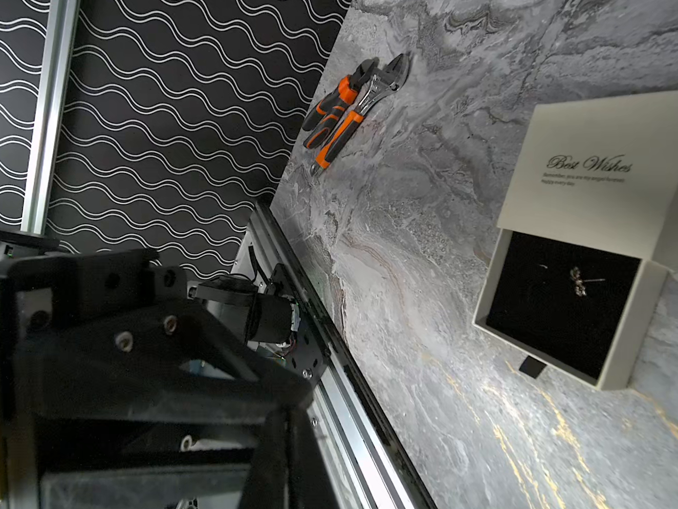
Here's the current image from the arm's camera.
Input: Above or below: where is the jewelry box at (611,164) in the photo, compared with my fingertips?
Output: Above
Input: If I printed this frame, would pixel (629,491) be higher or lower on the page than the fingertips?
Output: Lower
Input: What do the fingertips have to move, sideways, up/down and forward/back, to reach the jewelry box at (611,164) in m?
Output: Right 0.172 m, up 0.037 m and forward 0.120 m
